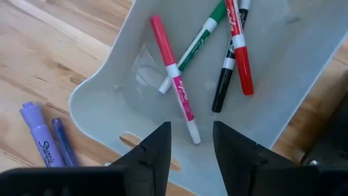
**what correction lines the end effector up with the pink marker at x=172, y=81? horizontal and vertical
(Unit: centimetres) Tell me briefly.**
Roughly 1.5 cm left and 0.9 cm up.

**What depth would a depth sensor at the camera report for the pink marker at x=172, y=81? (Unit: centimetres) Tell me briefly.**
Roughly 17.7 cm from the viewpoint.

